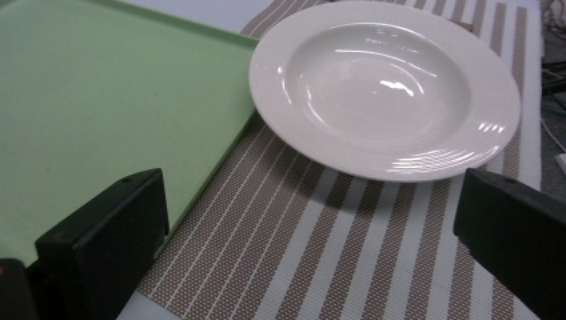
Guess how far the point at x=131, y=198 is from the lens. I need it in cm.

7.1 centimetres

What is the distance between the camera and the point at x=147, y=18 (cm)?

33.9 centimetres

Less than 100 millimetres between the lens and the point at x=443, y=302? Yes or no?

No

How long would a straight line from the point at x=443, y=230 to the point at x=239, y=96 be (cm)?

20.1 centimetres

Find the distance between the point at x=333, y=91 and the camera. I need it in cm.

26.4 centimetres

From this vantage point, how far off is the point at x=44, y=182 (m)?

0.224 metres

